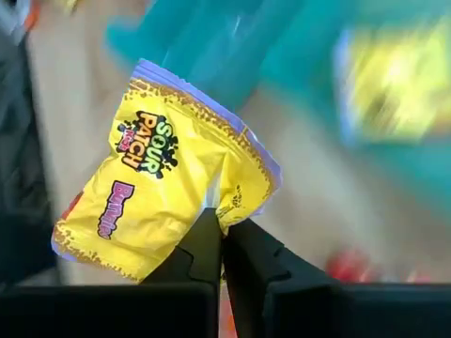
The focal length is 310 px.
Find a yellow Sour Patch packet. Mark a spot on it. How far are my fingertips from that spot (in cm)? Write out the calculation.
Where the fingertips would meet: at (224, 221), depth ~ 10.9 cm
Yellow Sour Patch packet: at (162, 178), depth ~ 10.7 cm
Forward = object depth - fingertip depth = 10.7 - 10.9 = -0.2 cm
Right of the fingertips ~ -2.2 cm
Down from the fingertips ~ -1.5 cm
Distance = sqrt(forward**2 + right**2 + down**2) = sqrt((-0.2)**2 + (-2.2)**2 + (-1.5)**2) = 2.7 cm
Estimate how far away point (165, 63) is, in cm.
34.0
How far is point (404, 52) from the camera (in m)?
0.210
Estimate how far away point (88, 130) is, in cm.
39.2
